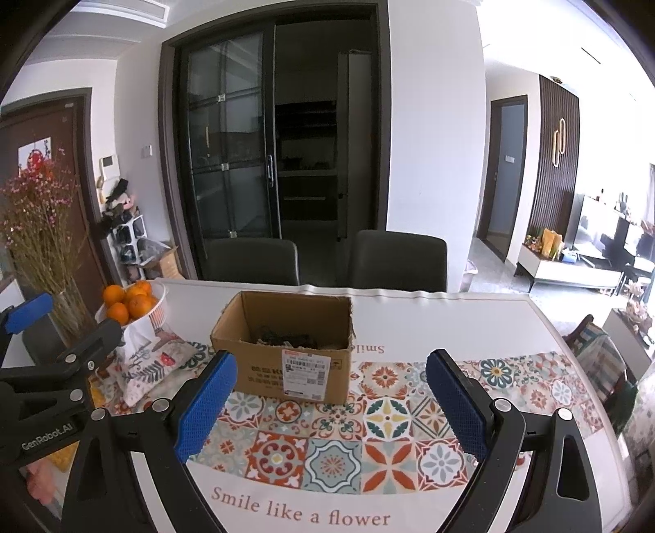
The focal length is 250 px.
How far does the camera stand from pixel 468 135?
3.849 feet

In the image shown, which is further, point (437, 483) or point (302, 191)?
point (302, 191)

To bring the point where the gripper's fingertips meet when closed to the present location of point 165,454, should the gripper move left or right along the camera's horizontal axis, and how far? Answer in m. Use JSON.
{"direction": "left", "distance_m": 0.050}

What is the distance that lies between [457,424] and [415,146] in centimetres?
152.0

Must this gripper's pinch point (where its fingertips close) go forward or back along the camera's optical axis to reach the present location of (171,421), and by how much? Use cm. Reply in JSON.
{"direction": "back", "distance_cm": 6.5}

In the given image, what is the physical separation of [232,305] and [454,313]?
1.957ft

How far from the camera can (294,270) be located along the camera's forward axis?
84.2 cm

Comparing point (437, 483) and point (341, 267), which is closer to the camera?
point (437, 483)

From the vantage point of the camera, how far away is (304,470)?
1.067 ft

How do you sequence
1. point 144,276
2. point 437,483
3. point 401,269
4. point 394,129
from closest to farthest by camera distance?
1. point 437,483
2. point 401,269
3. point 394,129
4. point 144,276

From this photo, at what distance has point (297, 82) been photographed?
2.419 meters

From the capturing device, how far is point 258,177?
154.4 cm

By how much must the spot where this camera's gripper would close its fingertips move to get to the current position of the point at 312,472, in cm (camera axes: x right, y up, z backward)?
(-3.1, -27.1, -19.3)

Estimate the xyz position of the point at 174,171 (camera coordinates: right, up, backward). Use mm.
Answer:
(-1163, 818, -1483)

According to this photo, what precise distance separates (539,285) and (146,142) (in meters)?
3.988

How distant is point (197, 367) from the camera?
19.90 inches

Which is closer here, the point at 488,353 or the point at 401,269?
the point at 488,353

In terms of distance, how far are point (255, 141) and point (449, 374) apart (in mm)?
1724

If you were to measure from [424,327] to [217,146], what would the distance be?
1.683 meters

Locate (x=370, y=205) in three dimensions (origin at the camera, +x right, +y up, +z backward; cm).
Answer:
(27.4, 53.7, -169.5)

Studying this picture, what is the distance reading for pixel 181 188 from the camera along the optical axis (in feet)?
5.208

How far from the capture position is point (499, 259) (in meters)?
2.726

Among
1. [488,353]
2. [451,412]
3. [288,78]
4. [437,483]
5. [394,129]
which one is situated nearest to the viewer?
[451,412]

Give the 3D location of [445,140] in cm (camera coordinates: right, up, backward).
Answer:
(67.9, 84.2, -121.4)

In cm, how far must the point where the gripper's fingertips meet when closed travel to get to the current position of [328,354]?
24.7

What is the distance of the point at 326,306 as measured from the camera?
49.8 cm

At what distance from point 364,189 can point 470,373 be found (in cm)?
143.6
